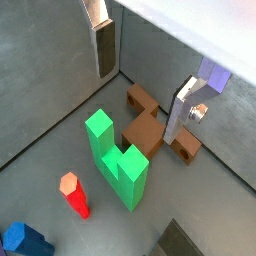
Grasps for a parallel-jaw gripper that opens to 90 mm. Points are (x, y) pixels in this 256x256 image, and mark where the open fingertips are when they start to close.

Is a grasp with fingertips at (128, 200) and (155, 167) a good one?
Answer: No

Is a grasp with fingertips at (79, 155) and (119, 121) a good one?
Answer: Yes

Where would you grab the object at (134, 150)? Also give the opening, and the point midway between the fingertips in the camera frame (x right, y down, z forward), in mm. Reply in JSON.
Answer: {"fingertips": [[104, 189], [136, 142]], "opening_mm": 76, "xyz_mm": [-5, 39, 235]}

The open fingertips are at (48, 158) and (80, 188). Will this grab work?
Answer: No

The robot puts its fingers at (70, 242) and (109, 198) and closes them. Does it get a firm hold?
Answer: No

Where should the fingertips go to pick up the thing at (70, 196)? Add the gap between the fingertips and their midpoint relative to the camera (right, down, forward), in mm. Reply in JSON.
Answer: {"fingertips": [[60, 209], [88, 181]], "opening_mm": 44, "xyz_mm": [-68, 68, 213]}

